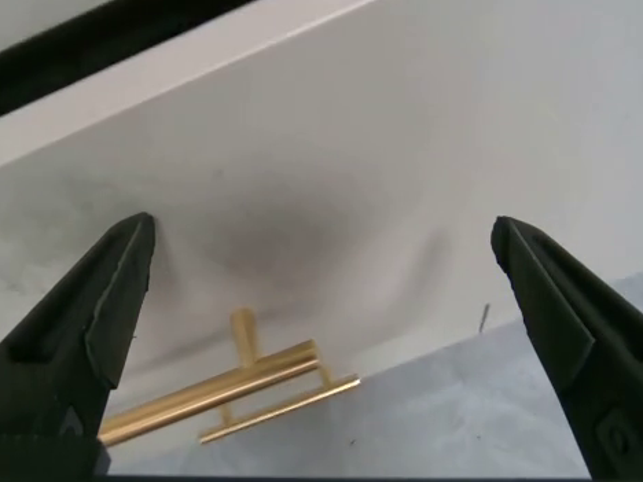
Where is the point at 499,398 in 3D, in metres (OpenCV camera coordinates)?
(0.226, 0.202, 0.587)

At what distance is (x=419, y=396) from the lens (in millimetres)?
612

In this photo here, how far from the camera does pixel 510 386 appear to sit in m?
0.591

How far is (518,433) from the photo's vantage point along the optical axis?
1.846 ft

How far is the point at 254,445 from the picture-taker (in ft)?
2.091

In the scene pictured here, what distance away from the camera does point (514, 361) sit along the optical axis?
23.82 inches

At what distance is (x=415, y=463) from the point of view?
57.5 centimetres

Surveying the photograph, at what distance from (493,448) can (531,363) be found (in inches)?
4.70

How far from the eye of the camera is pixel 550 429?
55.8 cm

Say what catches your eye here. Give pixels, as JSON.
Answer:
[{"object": "handle", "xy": [227, 392]}]

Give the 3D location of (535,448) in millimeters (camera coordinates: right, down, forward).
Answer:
(255, 249, 551)

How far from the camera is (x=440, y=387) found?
61.2 centimetres
